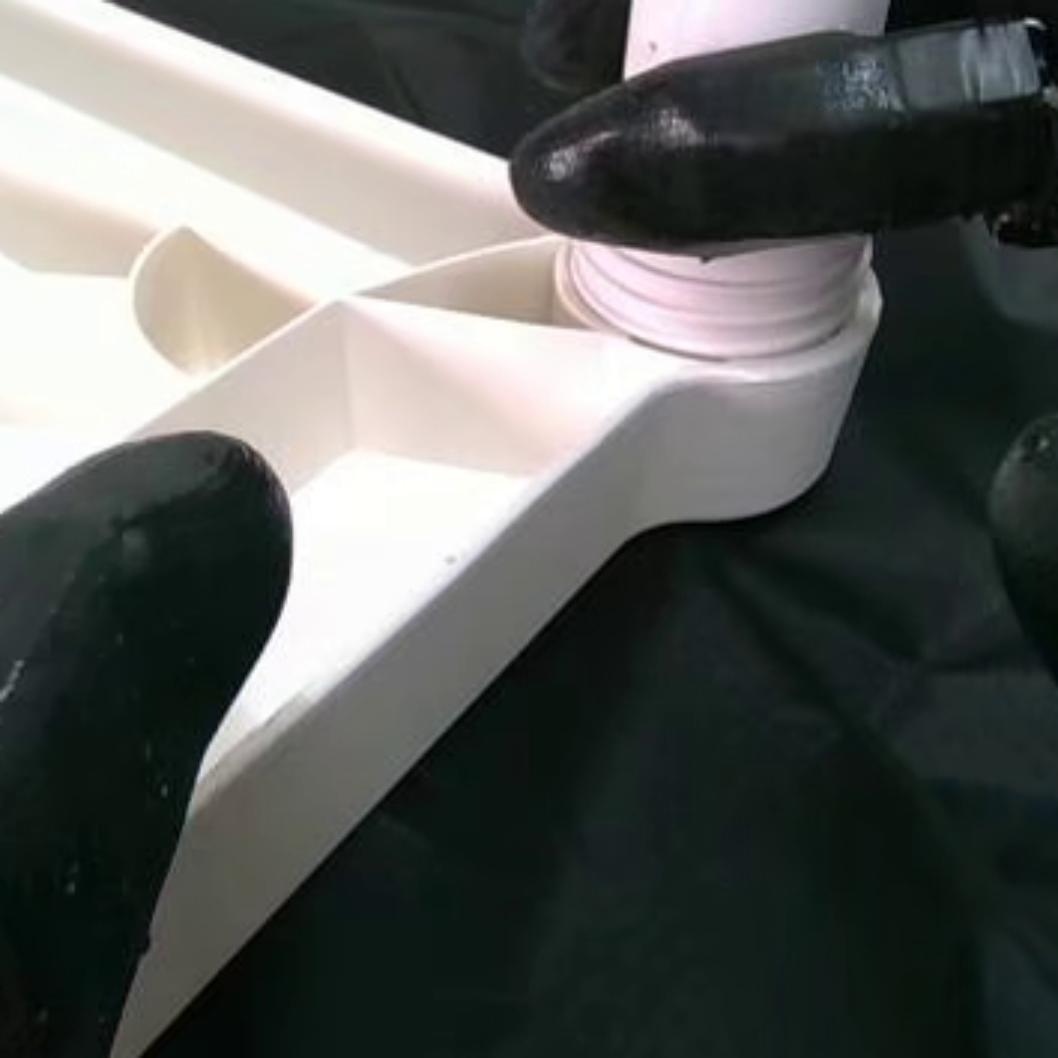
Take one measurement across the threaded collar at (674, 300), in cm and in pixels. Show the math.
Actual size ≈ 4.5 cm
Opposite edges: (560, 300), (862, 300)
Apparent size = 862 − 560 = 302 px
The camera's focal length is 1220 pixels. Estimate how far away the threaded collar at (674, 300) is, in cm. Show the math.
Depth = focal length × actual size / apparent size = 1220 × 4.5 / 302 = 18.2 cm
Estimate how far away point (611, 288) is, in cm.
17.6
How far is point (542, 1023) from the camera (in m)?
0.129
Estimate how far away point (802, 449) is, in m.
0.186
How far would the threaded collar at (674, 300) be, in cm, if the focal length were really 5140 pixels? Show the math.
Depth = focal length × actual size / apparent size = 5140 × 4.5 / 302 = 76.6 cm
